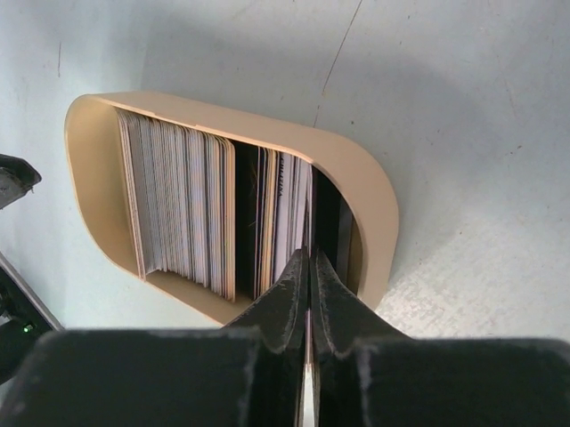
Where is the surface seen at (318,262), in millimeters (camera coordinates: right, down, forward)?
(11, 16, 125)

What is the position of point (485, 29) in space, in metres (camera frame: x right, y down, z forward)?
(0.069, -0.063, 0.125)

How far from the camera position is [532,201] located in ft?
0.438

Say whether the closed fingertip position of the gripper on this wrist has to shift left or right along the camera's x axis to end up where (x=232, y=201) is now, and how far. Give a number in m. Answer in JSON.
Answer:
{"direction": "left", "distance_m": 0.033}

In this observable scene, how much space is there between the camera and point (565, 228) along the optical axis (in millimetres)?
130

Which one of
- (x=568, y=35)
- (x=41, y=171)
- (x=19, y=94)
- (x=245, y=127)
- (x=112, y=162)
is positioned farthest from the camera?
(x=41, y=171)

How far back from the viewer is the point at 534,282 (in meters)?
0.142

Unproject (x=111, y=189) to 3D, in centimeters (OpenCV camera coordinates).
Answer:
(-10.6, -1.5, 24.5)

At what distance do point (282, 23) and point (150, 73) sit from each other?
98 mm

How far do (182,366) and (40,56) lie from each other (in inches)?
13.27

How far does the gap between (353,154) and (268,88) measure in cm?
6.1

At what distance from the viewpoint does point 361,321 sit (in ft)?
0.260

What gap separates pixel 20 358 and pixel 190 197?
417 millimetres

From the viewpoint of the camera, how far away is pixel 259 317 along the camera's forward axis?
83mm

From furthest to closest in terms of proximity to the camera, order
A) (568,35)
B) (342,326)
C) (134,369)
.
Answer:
(568,35) → (342,326) → (134,369)

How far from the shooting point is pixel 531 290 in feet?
0.470

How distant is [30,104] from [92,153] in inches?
5.68

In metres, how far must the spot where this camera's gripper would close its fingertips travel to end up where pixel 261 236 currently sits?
0.040

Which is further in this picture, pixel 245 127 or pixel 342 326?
pixel 245 127

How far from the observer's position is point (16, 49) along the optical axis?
309 mm

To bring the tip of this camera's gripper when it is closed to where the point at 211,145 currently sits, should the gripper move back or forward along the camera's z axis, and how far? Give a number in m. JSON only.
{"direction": "forward", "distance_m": 0.021}

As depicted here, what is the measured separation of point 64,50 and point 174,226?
0.549ft

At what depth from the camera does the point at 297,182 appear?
0.528ft

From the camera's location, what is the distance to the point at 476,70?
131mm

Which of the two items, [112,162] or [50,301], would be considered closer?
[112,162]

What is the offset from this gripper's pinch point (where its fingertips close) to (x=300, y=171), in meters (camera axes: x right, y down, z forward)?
(-0.003, -0.034, 0.009)

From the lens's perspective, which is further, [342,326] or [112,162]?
[112,162]
